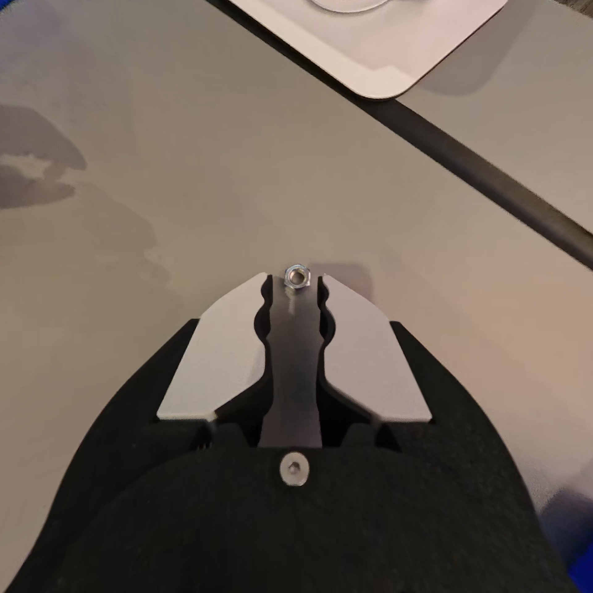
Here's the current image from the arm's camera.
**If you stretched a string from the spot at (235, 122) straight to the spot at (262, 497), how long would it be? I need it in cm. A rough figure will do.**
I get 24 centimetres.

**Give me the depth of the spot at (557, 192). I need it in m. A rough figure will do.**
Roughly 0.17 metres from the viewpoint.

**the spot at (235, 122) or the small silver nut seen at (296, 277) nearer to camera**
The small silver nut seen at (296, 277) is closer.

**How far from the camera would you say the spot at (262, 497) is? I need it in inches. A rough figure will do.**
Estimated at 2 inches.

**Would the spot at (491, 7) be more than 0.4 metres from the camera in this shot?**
No

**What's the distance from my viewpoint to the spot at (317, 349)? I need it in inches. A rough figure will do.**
Close to 6 inches.

